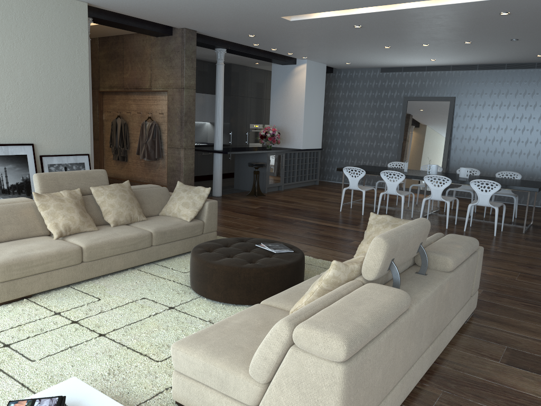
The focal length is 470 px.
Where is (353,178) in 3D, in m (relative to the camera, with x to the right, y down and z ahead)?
(1.46, -0.42, 8.23)

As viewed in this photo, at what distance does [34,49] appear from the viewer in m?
5.77

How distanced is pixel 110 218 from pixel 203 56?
282 inches

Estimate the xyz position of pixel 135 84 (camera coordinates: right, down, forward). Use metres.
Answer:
(-2.46, -2.15, 8.54)

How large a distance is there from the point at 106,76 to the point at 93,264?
5790mm

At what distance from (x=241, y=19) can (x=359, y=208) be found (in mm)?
4020

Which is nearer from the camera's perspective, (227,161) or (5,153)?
(5,153)

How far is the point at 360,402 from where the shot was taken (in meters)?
2.02

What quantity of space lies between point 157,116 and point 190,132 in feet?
2.75

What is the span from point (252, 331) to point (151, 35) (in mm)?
6730

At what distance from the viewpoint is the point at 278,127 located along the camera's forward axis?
11474 millimetres

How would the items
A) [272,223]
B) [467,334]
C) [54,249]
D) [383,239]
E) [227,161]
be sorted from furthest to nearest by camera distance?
[227,161] > [272,223] > [54,249] > [467,334] > [383,239]

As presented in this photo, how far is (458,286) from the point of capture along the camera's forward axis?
3300 mm

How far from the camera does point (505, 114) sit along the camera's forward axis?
1018 cm

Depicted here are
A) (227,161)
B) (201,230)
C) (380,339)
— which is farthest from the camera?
(227,161)

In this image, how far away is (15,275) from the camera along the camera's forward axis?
12.2ft

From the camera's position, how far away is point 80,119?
20.9 feet

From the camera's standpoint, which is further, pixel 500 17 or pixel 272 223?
pixel 272 223

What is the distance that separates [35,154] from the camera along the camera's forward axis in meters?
5.95

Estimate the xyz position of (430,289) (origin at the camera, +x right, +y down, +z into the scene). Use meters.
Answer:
(0.95, 0.51, 2.79)

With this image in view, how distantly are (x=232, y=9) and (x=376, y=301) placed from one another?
514 cm

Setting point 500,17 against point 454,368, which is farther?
point 500,17

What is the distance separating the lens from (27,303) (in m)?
3.75
